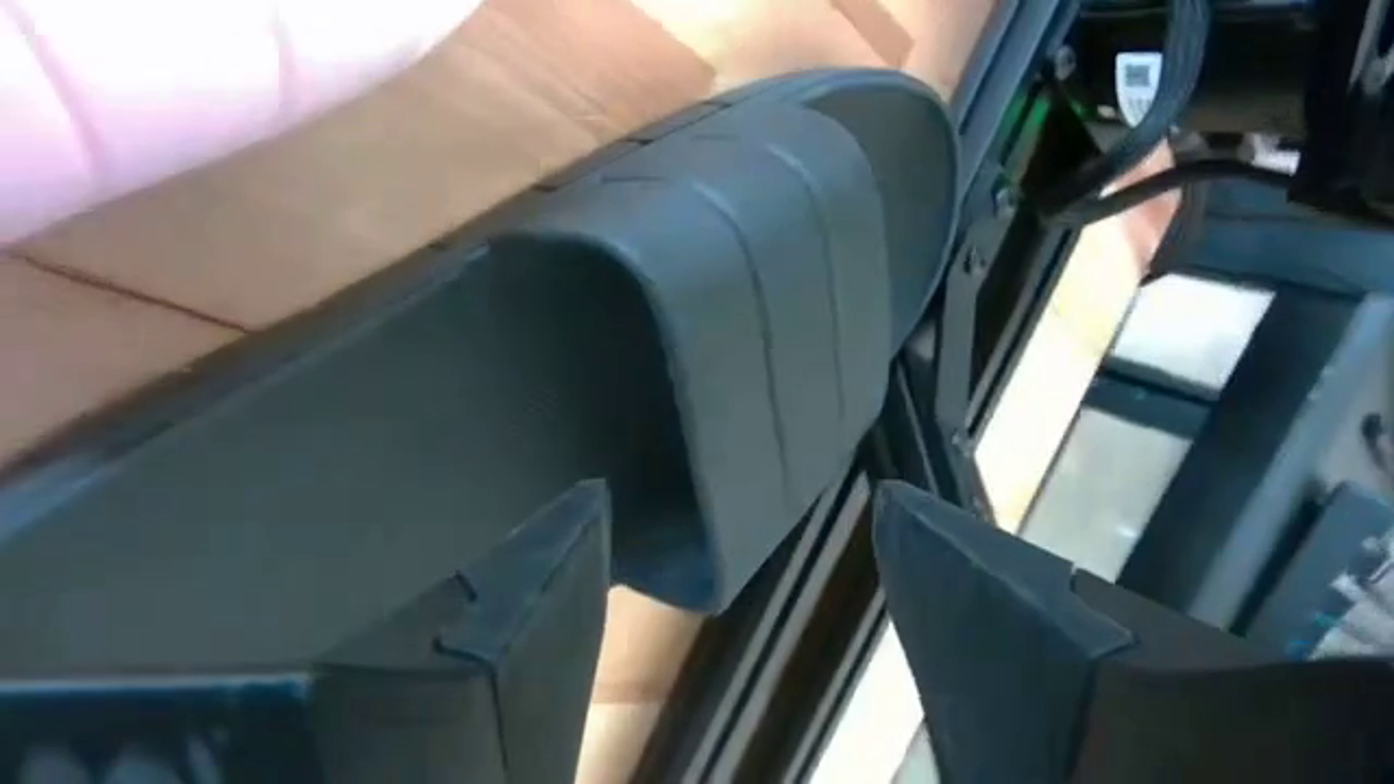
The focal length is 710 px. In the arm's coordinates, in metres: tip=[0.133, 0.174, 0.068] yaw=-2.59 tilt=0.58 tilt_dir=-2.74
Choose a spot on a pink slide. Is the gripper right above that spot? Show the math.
Pink slide: pixel (147, 83)
Where the gripper would land: (537, 331)
Offset right in the image ≈ -0.067 m
Offset up in the image ≈ 0.060 m
Image right, in the arm's axes = (cos(yaw), sin(yaw)) = (cos(-2.59), sin(-2.59)) = (-0.852, -0.524)
Image up, in the arm's axes = (-sin(yaw), cos(yaw)) = (0.524, -0.852)
Move = offset right × image right + offset up × image up = -0.067 × (-0.852, -0.524) + 0.060 × (0.524, -0.852) = (0.089, -0.016) m
Goal = tip + move = (0.133, 0.174) + (0.089, -0.016) = (0.222, 0.158) m
Length of the move = √(0.089² + (-0.016)²) = 0.090 m
Lined up (within 0.02 m)? 0.090 ≥ 0.02, so no
